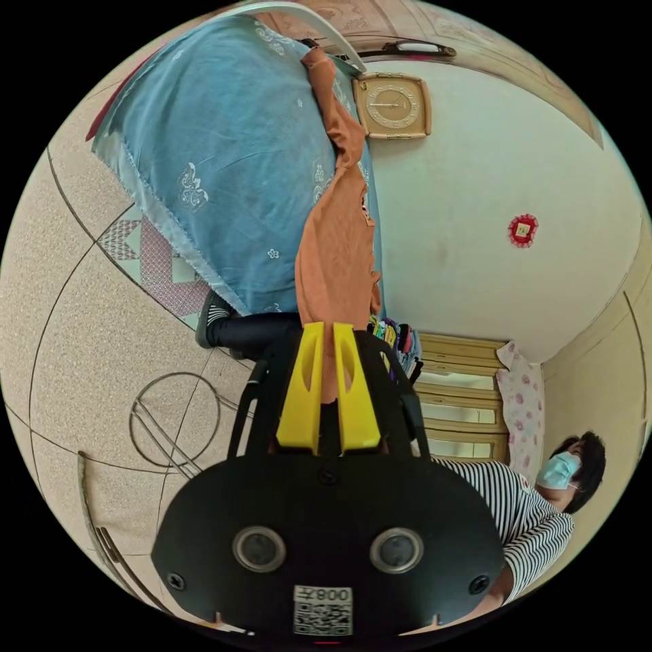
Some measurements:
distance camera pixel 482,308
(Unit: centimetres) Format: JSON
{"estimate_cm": 152.9}
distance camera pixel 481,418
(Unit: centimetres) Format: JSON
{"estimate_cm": 150.1}
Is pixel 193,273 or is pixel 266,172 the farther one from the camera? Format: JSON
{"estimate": "pixel 193,273"}
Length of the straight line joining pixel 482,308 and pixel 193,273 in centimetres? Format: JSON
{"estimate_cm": 225.9}
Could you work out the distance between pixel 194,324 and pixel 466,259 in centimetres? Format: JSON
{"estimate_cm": 178.6}
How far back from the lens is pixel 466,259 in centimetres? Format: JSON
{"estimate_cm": 118.6}
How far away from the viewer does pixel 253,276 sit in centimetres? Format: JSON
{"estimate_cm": 43.0}
